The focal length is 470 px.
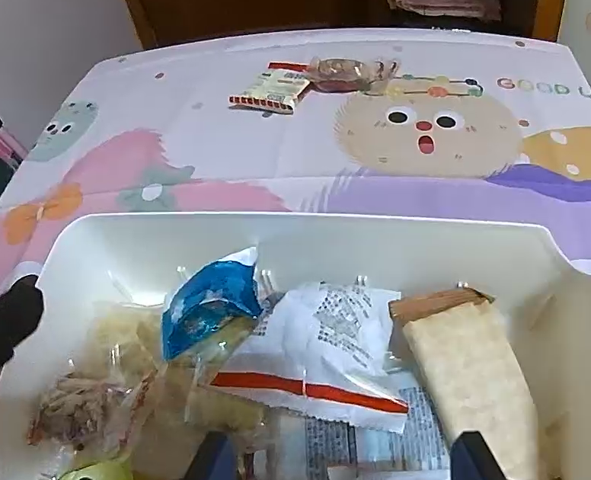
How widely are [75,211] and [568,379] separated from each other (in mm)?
433

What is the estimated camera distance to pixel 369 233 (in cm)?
24.5

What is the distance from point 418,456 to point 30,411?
0.22 m

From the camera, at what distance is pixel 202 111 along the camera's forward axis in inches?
18.94

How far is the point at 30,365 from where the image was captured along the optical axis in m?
0.24

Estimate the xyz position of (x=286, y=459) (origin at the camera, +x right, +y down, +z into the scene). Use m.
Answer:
(-0.006, 0.114, 0.225)

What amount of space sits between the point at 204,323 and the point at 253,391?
6.6 cm

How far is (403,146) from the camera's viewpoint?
393 millimetres

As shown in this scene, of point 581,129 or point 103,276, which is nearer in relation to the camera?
point 103,276

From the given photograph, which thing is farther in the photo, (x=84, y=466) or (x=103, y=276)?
(x=103, y=276)

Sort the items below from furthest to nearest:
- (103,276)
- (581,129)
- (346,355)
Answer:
(581,129), (103,276), (346,355)

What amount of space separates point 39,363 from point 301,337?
0.549ft

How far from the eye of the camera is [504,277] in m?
0.25

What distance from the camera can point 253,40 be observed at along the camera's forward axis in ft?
1.87

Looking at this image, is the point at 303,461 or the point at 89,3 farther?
the point at 89,3

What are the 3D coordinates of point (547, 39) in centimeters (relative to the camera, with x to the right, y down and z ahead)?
(50.1, -44.2, 80.4)

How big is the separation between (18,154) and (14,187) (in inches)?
12.35

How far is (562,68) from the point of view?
452 mm

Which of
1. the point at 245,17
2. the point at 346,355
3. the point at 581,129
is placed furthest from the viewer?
the point at 245,17

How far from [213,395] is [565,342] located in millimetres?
194

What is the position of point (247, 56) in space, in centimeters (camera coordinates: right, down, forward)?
(-6.1, -22.7, 54.2)

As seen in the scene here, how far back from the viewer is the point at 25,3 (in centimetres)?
102.5

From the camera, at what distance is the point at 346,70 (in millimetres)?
439
